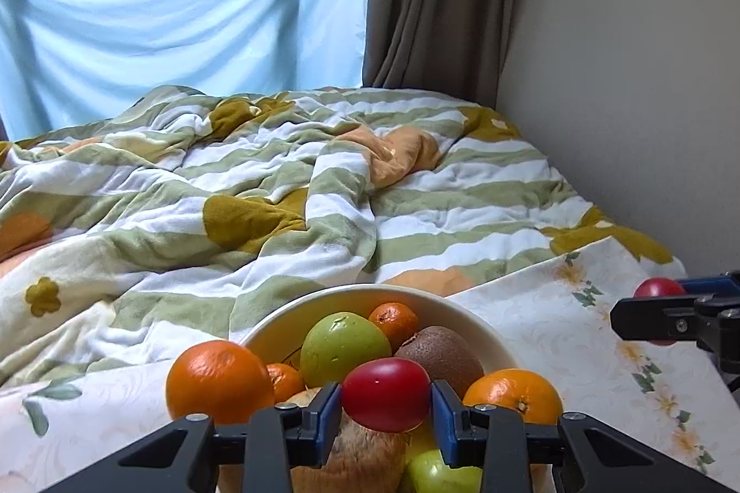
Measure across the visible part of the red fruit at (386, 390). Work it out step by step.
True size ≈ 2.7 cm
Edges: (386, 358), (386, 432)
Size in the image = 432 - 358 = 74 px
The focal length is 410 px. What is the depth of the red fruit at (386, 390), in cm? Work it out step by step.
Depth = focal length * true size / size in the image = 410 * 2.7 / 74 = 15.0 cm
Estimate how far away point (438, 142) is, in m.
0.834
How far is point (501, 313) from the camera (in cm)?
32.2
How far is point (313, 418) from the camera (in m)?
0.113
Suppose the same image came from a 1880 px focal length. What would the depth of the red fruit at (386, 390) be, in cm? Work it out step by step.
Depth = focal length * true size / size in the image = 1880 * 2.7 / 74 = 68.6 cm
